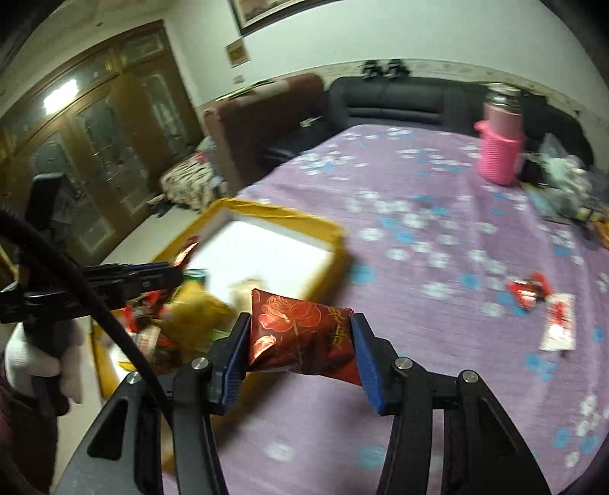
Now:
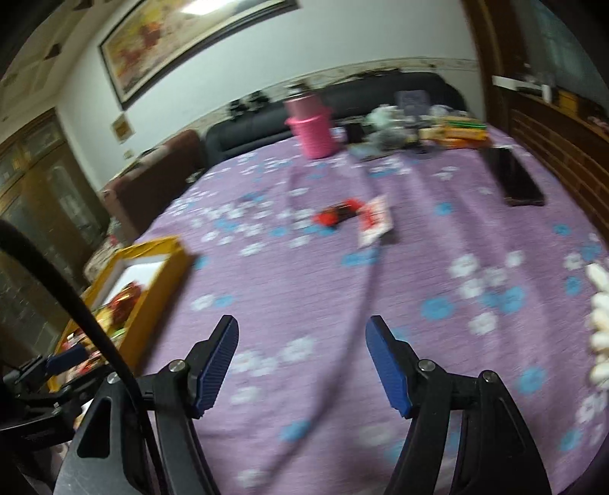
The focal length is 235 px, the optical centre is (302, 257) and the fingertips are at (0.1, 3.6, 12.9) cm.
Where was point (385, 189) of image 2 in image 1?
[565, 276]
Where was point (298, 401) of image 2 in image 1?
out of view
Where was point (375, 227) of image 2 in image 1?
[560, 333]
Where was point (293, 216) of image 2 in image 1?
[486, 265]
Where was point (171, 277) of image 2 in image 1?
[327, 286]
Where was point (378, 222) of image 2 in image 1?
[565, 328]
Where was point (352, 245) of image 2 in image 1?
[537, 343]
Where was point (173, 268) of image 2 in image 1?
[334, 273]
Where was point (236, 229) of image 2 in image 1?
[413, 245]
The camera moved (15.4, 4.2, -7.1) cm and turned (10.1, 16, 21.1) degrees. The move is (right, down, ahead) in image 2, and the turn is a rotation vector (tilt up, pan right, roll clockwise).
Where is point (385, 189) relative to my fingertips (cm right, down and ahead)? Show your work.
In image 1: (565, 276)
Lens distortion: too large to triangulate
Estimated depth ≈ 30.5 cm
Right of the camera ≈ 11.6 cm
Down from the camera ≈ -9.5 cm
Offset = (right, down, depth) - fingertips = (11.6, -9.5, 30.5) - (0.1, 3.6, 12.9) = (11.5, -13.1, 17.6) cm
Between the fingers? no
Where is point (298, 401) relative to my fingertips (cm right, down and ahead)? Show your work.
In image 1: out of view, so can't triangulate
Estimated depth ≈ 15.0 cm
Right of the camera ≈ -0.3 cm
Down from the camera ≈ 10.6 cm
Offset = (right, down, depth) - fingertips = (-0.3, 10.6, 15.0) - (0.1, 3.6, 12.9) = (-0.4, 7.0, 2.1) cm
Between the fingers? no
